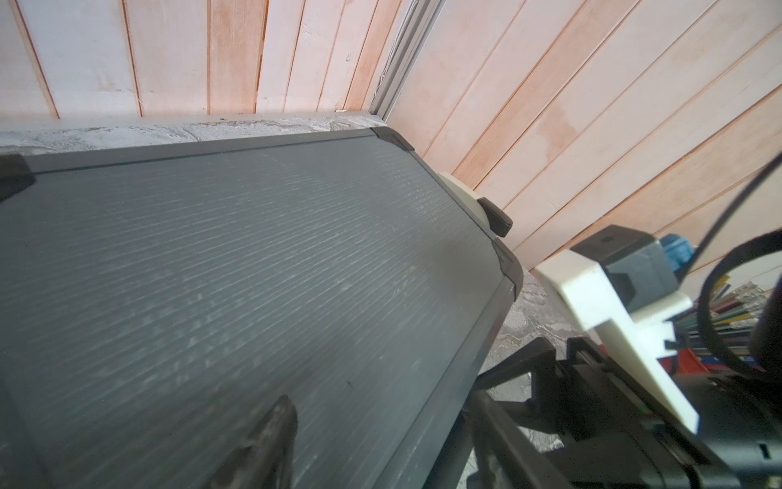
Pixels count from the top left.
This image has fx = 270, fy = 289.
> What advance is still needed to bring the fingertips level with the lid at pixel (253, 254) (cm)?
5.7cm in the pointing direction.
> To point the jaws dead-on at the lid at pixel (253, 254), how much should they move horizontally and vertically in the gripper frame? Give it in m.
The gripper should go 0.064m left and 0.025m up.
